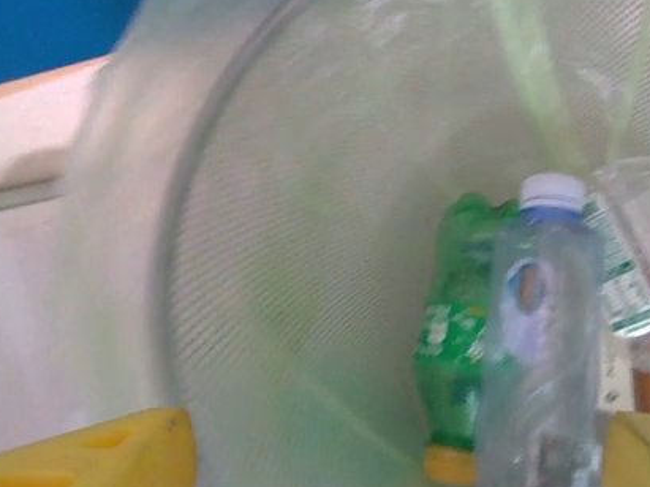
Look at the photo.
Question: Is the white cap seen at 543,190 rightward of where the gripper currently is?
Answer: yes

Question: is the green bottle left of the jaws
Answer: no

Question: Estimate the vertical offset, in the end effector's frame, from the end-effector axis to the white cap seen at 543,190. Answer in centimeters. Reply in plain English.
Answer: Go 5.6 cm down.

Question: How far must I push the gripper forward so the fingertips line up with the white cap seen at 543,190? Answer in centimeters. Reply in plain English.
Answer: Roughly 21.9 cm.

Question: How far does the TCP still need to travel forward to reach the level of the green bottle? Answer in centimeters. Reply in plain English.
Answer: 19.1 cm or so.

